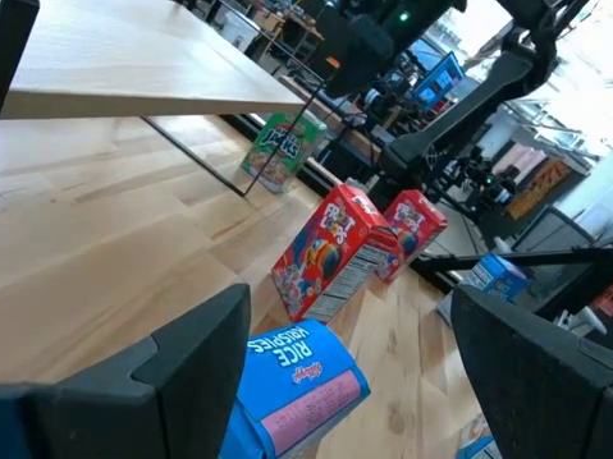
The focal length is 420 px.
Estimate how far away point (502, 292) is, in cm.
62.7
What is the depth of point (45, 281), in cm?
26.5
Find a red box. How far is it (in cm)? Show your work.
Pixel: (343, 243)
Opposite edges: (285, 305), (374, 206)
Span in pixels = √((374 − 285)² + (305 − 206)²) = 133 px
True span ≈ 12.9 cm
Depth = focal length × true span / span in pixels = 420 × 12.9 / 133 = 40.7 cm
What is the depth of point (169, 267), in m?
0.351
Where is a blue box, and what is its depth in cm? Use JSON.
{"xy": [303, 384], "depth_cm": 14.3}
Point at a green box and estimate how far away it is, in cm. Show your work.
Pixel: (300, 140)
Opposite edges: (259, 179), (306, 113)
Span in pixels = √((306 − 259)² + (179 − 113)²) = 81 px
True span ≈ 11.9 cm
Depth = focal length × true span / span in pixels = 420 × 11.9 / 81 = 61.7 cm
